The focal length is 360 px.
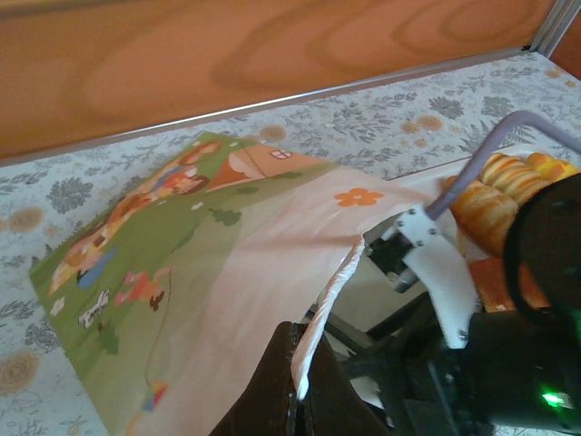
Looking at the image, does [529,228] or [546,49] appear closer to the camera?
[529,228]

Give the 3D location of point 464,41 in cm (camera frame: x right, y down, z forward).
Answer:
(34.7, -35.2, 70.2)

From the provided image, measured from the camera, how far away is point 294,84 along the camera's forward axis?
63.4cm

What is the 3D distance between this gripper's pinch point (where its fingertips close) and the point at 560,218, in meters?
0.099

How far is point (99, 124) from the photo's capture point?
1.817 feet

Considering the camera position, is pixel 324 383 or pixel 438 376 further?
pixel 438 376

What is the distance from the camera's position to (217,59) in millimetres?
549

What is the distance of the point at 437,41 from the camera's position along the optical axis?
0.679 metres

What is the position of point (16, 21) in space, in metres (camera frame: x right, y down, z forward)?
(-0.329, -0.235, 0.422)

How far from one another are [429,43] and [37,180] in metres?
0.707

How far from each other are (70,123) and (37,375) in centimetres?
36.6

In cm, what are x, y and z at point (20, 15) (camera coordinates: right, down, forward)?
(-32.3, -24.0, 41.9)

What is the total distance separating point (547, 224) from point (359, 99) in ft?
1.761

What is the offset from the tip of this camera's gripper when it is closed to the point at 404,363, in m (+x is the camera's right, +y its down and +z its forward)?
(0.056, 0.042, 0.084)

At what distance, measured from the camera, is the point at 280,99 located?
63.6 cm

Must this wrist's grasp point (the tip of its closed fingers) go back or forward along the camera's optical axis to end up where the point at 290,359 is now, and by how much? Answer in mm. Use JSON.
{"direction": "back", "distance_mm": 25}

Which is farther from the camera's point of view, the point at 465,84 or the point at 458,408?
the point at 465,84

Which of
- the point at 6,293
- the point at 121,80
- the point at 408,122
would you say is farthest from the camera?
the point at 408,122

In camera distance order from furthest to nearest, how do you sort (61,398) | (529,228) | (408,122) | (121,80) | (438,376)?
(408,122)
(121,80)
(61,398)
(438,376)
(529,228)

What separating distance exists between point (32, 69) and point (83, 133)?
11.2 cm

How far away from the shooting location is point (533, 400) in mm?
156

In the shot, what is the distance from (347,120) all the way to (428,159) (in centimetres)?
14.4

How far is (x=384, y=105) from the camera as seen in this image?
607mm

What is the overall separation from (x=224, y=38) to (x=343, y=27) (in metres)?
0.202

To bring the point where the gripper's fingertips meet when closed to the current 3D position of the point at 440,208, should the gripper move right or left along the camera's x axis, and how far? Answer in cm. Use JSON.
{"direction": "right", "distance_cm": 7.2}

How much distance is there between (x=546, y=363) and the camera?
6.07 inches

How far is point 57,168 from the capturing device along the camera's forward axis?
1.650 ft
